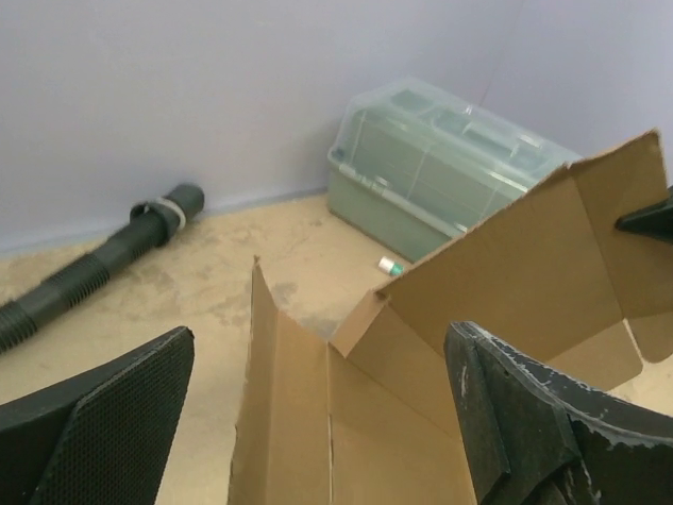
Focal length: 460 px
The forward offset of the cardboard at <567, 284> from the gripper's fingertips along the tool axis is 177mm.
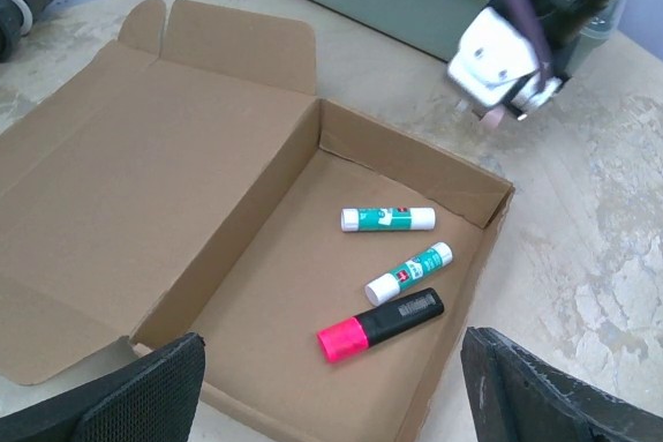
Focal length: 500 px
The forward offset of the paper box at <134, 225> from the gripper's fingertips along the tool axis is 176mm.
